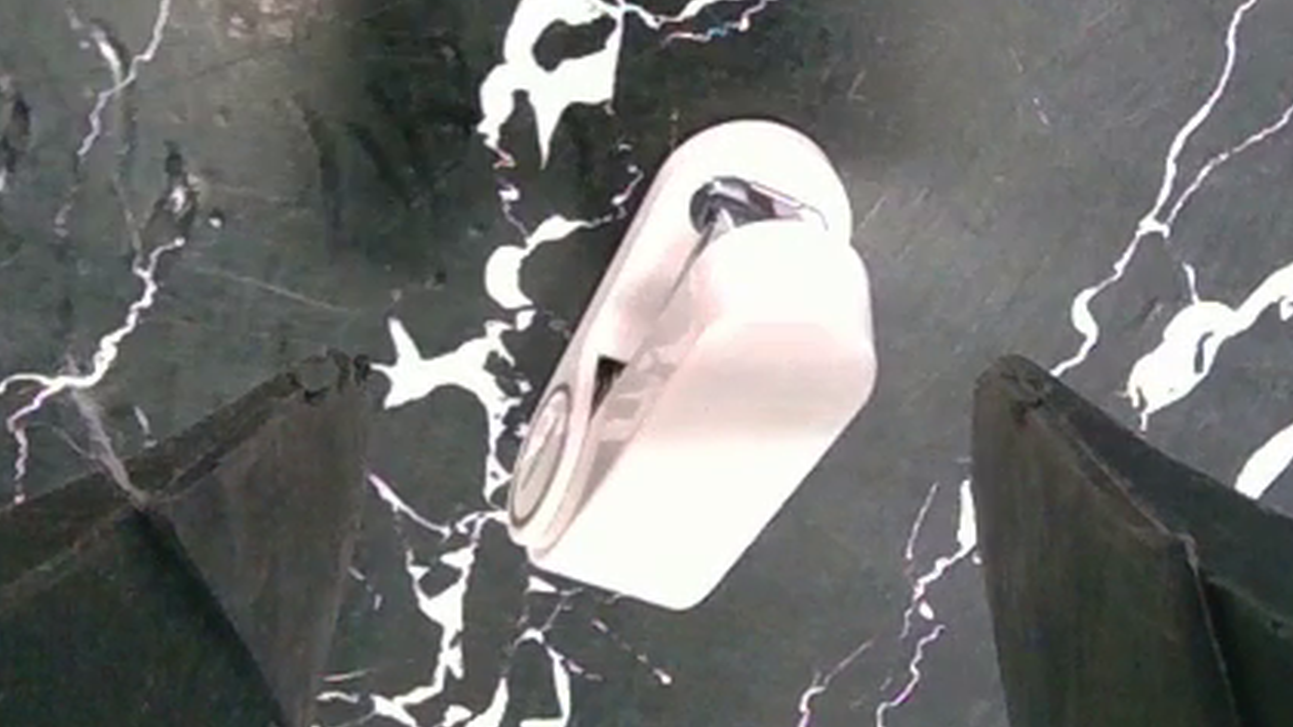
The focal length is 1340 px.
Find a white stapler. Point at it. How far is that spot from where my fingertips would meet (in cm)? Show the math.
Where the fingertips would meet: at (661, 381), depth ≈ 14.9 cm
White stapler: at (715, 371), depth ≈ 15.3 cm
Ahead = object depth − fingertip depth = 15.3 − 14.9 = 0.4 cm
Right of the fingertips ≈ 0.6 cm
Down from the fingertips ≈ -0.1 cm
Distance = √(ahead² + right² + down²) = √(0.4² + 0.6² + (-0.1)²) = 0.7 cm
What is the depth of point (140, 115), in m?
0.174
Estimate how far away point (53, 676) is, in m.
0.079
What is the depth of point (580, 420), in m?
0.178
